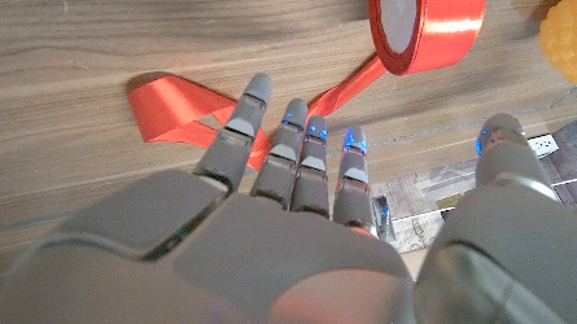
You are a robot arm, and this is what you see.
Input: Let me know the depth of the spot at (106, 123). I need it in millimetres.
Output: 324 mm
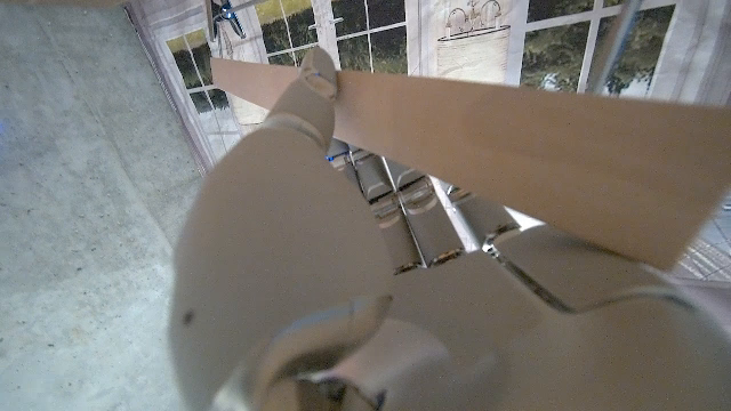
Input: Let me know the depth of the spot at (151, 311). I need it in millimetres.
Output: 918 mm
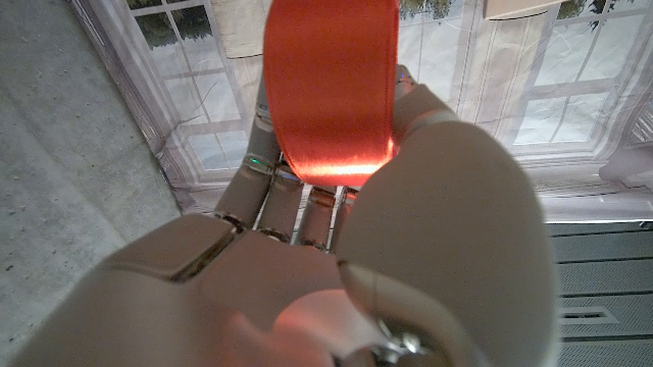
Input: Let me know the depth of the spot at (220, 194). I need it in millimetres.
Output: 759 mm
